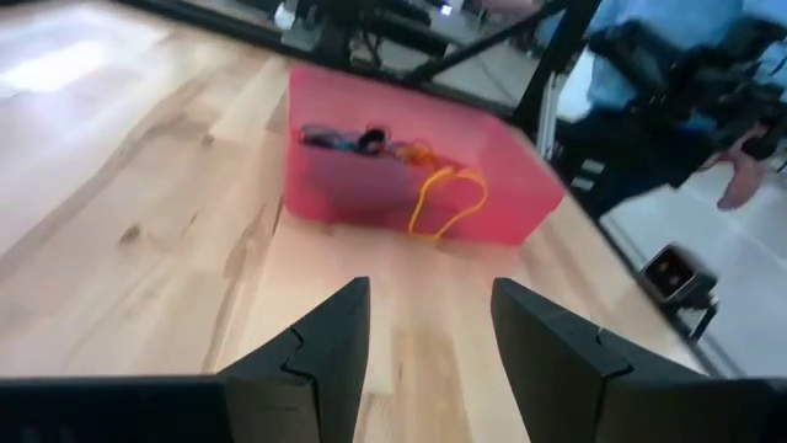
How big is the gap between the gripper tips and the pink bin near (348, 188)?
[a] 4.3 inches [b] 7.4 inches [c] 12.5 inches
b
